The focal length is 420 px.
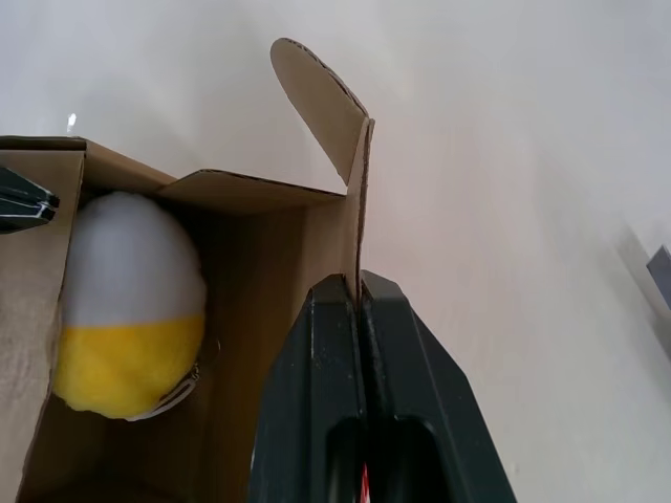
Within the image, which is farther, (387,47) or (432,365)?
(387,47)

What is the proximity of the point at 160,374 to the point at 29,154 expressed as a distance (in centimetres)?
7.6

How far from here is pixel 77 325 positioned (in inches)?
4.51

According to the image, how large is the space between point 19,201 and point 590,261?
7.45 inches

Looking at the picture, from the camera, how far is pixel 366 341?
0.221ft

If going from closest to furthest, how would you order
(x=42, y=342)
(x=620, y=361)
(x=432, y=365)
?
(x=432, y=365) < (x=42, y=342) < (x=620, y=361)

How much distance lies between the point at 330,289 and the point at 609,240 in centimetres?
13.4

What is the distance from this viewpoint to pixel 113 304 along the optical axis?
0.12m

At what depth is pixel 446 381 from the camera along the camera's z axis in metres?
0.06

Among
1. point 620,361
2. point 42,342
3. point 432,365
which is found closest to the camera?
point 432,365

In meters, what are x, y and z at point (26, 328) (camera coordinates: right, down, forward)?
(-0.078, 0.020, 0.106)

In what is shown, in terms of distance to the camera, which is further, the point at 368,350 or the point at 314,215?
the point at 314,215

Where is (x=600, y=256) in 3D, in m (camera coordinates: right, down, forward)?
(0.105, 0.002, 0.159)

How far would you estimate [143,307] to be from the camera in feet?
0.42

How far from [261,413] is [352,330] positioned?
1.9 cm

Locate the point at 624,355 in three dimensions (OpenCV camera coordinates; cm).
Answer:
(10.9, 3.9, 15.1)

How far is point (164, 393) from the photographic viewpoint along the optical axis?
13.9 cm

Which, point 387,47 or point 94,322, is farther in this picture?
point 387,47

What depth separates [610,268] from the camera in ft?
0.51

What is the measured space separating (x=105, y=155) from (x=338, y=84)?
7.5cm

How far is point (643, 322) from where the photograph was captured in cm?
15.1

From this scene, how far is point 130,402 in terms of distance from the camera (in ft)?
0.43
